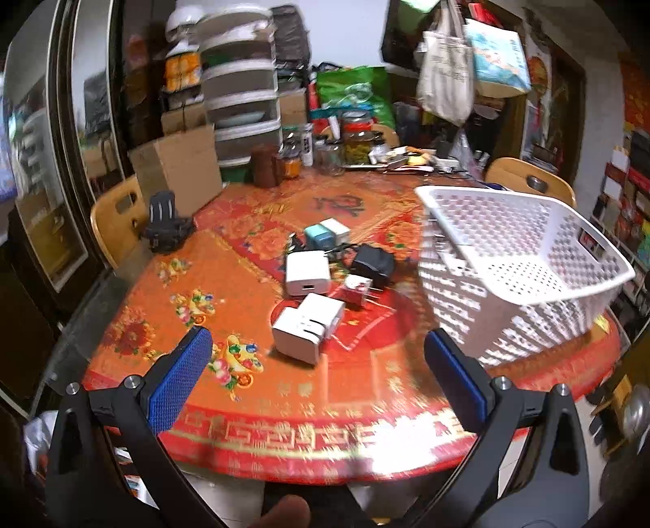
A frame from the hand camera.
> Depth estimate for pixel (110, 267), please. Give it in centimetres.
45.3
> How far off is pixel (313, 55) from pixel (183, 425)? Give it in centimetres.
173.3
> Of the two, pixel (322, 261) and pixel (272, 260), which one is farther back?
pixel (272, 260)
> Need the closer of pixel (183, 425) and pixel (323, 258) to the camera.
pixel (183, 425)
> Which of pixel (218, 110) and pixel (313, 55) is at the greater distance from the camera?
pixel (313, 55)
